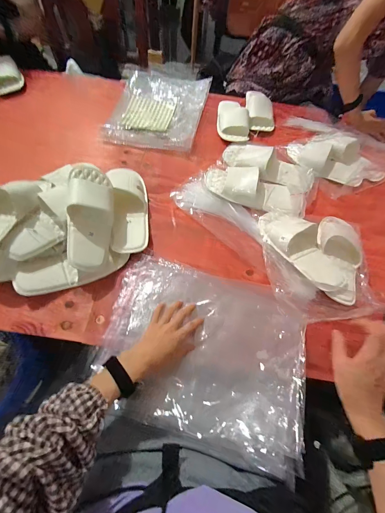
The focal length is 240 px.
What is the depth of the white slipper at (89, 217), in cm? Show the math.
Opposite edges: (89, 166), (89, 270)
Real size across the line of sight ≈ 23.6 cm
Size in the image = 270 − 166 = 104 px
Depth = focal length × real size ÷ size in the image = 240 × 23.6 ÷ 104 = 54.5 cm
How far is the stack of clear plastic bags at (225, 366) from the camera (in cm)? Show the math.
Opposite edges: (93, 365), (304, 432)
Real size across the line of sight ≈ 43.4 cm
Size in the image = √((304 − 93)² + (432 − 365)²) = 221 px
Depth = focal length × real size ÷ size in the image = 240 × 43.4 ÷ 221 = 47.1 cm
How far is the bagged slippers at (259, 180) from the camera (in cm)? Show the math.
Opposite edges: (206, 172), (306, 204)
Real size across the line of sight ≈ 29.1 cm
Size in the image = √((306 − 206)² + (204 − 172)²) = 105 px
Depth = focal length × real size ÷ size in the image = 240 × 29.1 ÷ 105 = 66.5 cm
